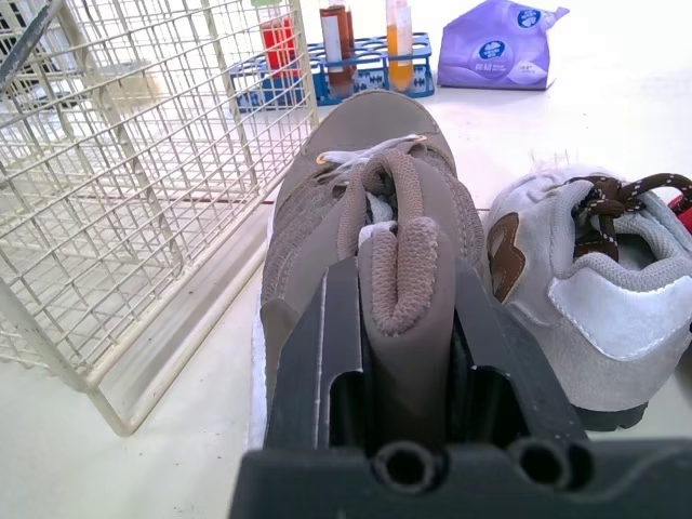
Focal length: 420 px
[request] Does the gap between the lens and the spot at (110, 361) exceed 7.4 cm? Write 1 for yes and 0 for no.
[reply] 1
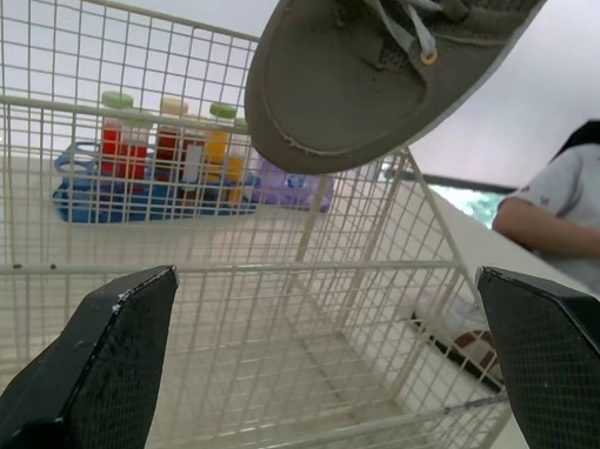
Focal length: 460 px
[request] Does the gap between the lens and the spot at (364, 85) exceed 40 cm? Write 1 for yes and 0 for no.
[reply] 0
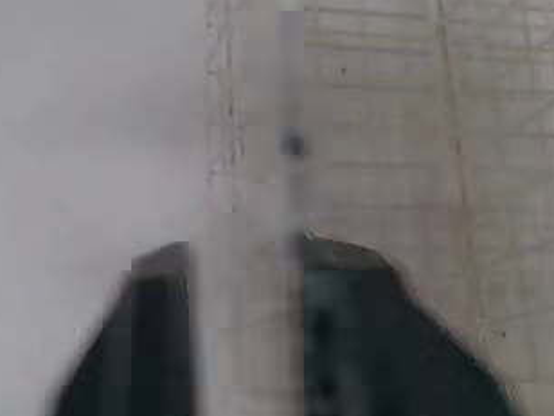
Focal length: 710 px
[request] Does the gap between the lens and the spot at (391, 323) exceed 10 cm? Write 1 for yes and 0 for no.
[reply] 0
